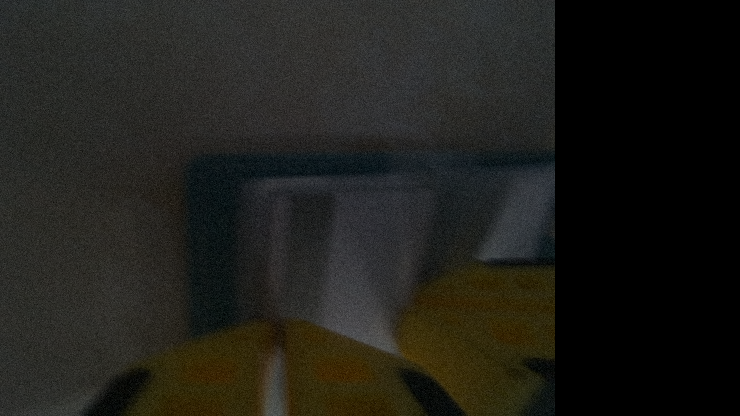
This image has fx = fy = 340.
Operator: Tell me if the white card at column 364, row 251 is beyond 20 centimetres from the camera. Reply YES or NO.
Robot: NO.
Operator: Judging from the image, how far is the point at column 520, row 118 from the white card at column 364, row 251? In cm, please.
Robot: 9.1 centimetres.
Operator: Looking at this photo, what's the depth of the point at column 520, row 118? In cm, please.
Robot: 13.1 centimetres.
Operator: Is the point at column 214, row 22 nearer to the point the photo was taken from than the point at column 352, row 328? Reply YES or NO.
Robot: YES.
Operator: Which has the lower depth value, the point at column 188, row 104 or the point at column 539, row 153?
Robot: The point at column 188, row 104.
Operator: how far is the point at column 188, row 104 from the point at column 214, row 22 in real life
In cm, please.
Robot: 1.8 centimetres.
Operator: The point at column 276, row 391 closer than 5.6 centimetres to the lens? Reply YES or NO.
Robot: NO.
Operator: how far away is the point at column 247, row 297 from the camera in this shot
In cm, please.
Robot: 8.8 centimetres.
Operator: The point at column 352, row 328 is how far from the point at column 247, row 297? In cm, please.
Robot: 3.8 centimetres.
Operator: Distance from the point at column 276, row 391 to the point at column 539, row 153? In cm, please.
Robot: 13.3 centimetres.
